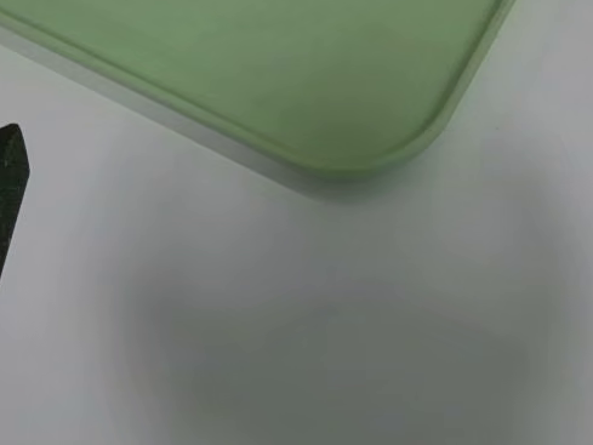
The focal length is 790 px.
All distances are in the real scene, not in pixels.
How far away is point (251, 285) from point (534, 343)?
3.06 inches

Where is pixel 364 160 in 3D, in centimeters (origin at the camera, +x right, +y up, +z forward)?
(1.9, 1.8, 23.0)

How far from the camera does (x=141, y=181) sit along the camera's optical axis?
9.47 inches

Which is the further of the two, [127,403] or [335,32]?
[335,32]

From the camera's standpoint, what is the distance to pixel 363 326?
0.717 ft

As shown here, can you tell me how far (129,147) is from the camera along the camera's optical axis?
9.64 inches

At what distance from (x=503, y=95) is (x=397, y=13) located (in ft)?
0.14

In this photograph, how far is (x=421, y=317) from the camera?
0.22 metres

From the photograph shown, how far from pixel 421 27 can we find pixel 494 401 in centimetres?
11.2

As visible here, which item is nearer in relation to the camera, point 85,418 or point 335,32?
point 85,418

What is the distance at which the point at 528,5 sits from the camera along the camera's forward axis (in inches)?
9.51

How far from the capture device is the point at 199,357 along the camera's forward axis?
0.22 meters

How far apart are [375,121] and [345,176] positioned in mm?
19

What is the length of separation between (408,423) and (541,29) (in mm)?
123

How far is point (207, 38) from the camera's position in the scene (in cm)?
25.1

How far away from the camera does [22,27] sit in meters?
0.26

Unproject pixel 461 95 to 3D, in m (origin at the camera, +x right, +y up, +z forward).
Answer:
(0.048, 0.037, 0.231)

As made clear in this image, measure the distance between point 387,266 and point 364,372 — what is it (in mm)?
30

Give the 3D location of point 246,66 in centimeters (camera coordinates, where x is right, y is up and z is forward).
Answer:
(-1.6, 4.9, 24.6)

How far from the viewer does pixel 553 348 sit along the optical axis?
0.21 metres
